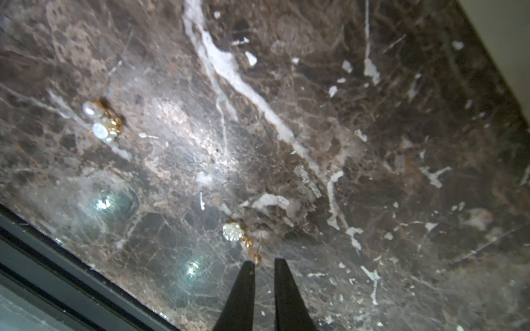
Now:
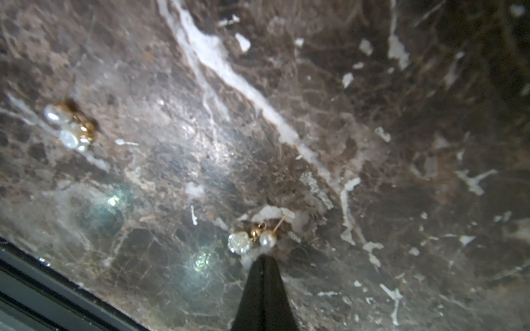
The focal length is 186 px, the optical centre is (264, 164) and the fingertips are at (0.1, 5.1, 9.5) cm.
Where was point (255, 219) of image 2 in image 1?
[255, 206]
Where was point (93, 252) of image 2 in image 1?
[107, 234]
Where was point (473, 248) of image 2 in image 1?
[436, 234]
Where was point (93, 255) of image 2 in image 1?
[107, 237]
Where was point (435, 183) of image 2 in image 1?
[404, 177]
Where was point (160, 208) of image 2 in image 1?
[173, 194]
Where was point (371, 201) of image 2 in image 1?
[352, 191]
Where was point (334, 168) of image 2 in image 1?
[322, 162]
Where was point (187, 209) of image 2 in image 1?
[196, 196]
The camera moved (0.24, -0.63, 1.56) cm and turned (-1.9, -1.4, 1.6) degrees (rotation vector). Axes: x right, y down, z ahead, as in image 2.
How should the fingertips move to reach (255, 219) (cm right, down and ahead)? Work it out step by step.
Same point in image 1: (255, 206)
Lens distortion: small
Without the rotation = (255, 206) rotated by (1.9, 1.4, -1.6) degrees = (261, 200)
Disparity in y = 200 - 219 = -19 px
Pixels from centre = 200 - 164 = 36 px
Depth = (focal length · move down - pixels from centre · move ahead) / disparity = (186 · (-0.63) - 36 · 1.56) / (-19) = (-117.18 - 56.16) / (-19) = -173.34 / (-19) = 9.1 cm
Right of the camera ≈ -0.4 cm
Down from the camera ≈ 2.5 cm
Offset = (right, down, depth) - fingertips = (-0.4, 2.5, 9.1) - (0.1, 5.1, 9.5) = (-0.5, -2.6, -0.4) cm
Between the fingers? no
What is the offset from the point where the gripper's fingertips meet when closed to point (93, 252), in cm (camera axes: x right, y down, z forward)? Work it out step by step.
Same point in image 1: (107, 234)
Lens distortion: small
Without the rotation = (107, 234) rotated by (1.9, 1.4, -1.6) degrees = (118, 230)
Disparity in x = 118 - 93 = 25 px
Pixels from centre = 118 - 264 = -146 px
Depth = (focal length · move right - pixels from centre · move ahead) / disparity = (186 · 0.24 - (-146) · 1.56) / 25 = (44.64 - (-227.76)) / 25 = 272.4 / 25 = 10.9 cm
Right of the camera ≈ -10.1 cm
Down from the camera ≈ 4.8 cm
Offset = (right, down, depth) - fingertips = (-10.1, 4.8, 10.9) - (0.1, 5.1, 9.5) = (-10.2, -0.3, 1.4) cm
Between the fingers? no
